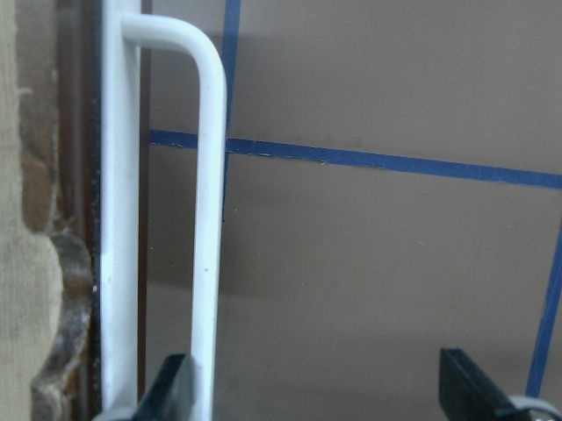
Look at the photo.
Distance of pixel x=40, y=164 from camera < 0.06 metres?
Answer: No
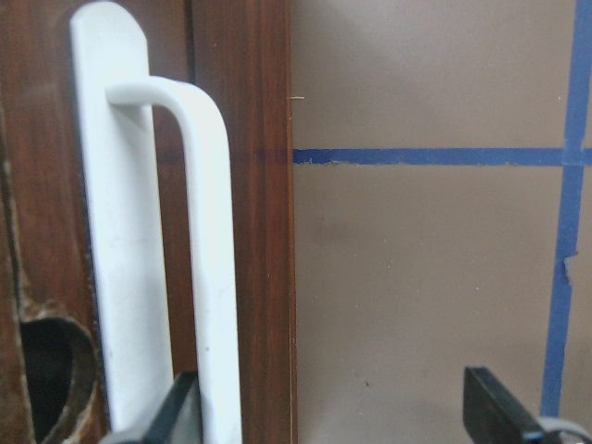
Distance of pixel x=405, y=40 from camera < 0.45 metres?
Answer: Yes
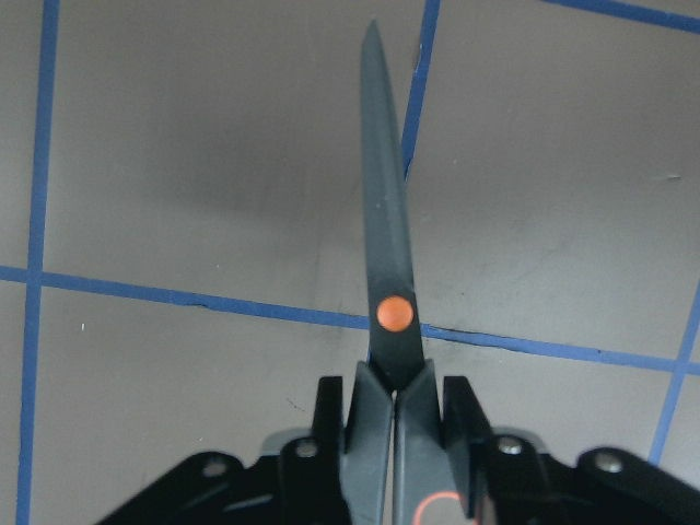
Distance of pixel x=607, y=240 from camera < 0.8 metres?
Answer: Yes
